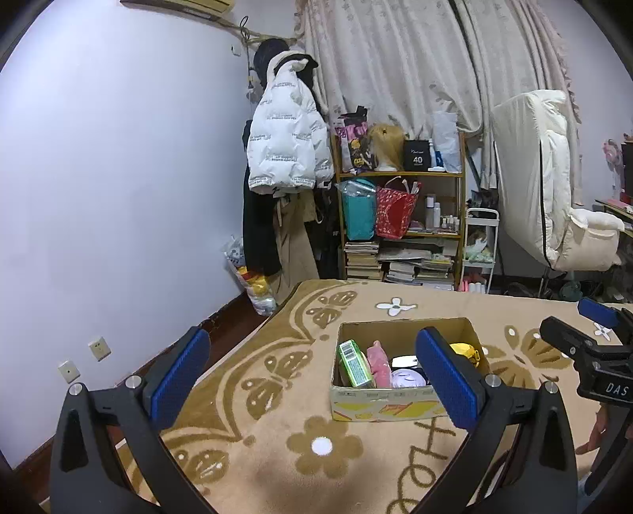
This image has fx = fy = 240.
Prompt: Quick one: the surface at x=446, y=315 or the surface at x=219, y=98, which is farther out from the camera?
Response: the surface at x=219, y=98

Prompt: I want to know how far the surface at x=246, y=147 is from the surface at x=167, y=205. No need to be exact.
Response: roughly 491mm

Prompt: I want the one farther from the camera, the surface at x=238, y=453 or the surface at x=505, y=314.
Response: the surface at x=505, y=314

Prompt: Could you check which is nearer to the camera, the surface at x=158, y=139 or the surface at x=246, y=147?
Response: the surface at x=158, y=139

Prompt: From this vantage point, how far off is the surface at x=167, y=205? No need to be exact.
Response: roughly 1008mm

